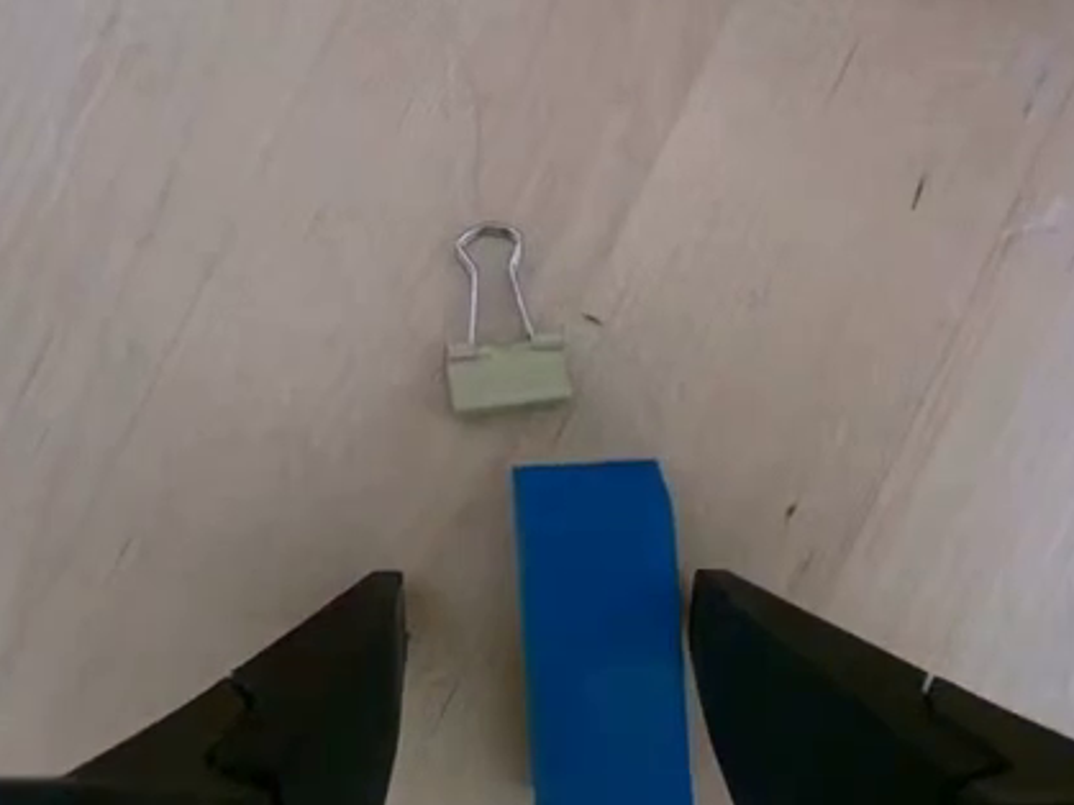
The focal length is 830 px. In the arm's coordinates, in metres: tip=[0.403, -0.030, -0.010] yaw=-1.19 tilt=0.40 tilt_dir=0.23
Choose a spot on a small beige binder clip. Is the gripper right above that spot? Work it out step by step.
Small beige binder clip: pixel (508, 378)
Spot straight below the gripper: (527, 609)
Offset right in the picture ≈ -0.003 m
Offset up in the picture ≈ 0.029 m
Picture right, in the arm's axes = (cos(yaw), sin(yaw)) = (cos(-1.19), sin(-1.19)) = (0.372, -0.928)
Picture up, in the arm's axes = (-sin(yaw), cos(yaw)) = (0.928, 0.372)
Move = offset right × picture right + offset up × picture up = -0.003 × (0.372, -0.928) + 0.029 × (0.928, 0.372) = (0.026, 0.014) m
Goal = tip + move = (0.403, -0.030) + (0.026, 0.014) = (0.429, -0.016) m
Length of the move = √(0.026² + 0.014²) = 0.030 m
Lined up (within 0.02 m)? 0.030 ≥ 0.02, so no
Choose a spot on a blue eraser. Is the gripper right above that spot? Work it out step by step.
Blue eraser: pixel (601, 593)
Spot straight below the gripper: (527, 609)
Offset right in the picture ≈ 0.007 m
Offset up in the picture ≈ 0.002 m
Picture right, in the arm's axes = (cos(yaw), sin(yaw)) = (cos(-1.19), sin(-1.19)) = (0.372, -0.928)
Picture up, in the arm's axes = (-sin(yaw), cos(yaw)) = (0.928, 0.372)
Move = offset right × picture right + offset up × picture up = 0.007 × (0.372, -0.928) + 0.002 × (0.928, 0.372) = (0.004, -0.006) m
Goal = tip + move = (0.403, -0.030) + (0.004, -0.006) = (0.407, -0.036) m
Length of the move = √(0.004² + (-0.006)²) = 0.007 m
Lined up (within 0.02 m)? 0.007 < 0.02, so yes
